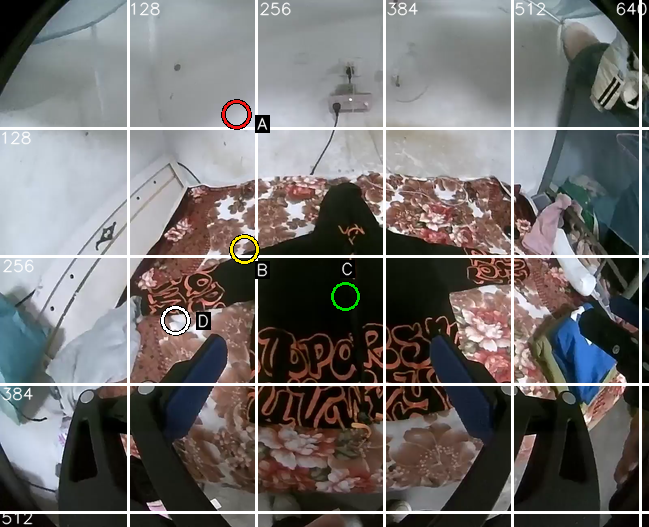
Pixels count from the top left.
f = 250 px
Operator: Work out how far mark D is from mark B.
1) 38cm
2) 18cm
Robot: 1
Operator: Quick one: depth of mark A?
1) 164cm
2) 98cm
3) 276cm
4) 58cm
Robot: 2
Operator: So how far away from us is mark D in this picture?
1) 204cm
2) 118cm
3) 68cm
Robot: 3
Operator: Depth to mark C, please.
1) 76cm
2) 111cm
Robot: 1
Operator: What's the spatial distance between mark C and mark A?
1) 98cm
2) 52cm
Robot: 1
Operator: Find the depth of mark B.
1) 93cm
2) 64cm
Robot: 1
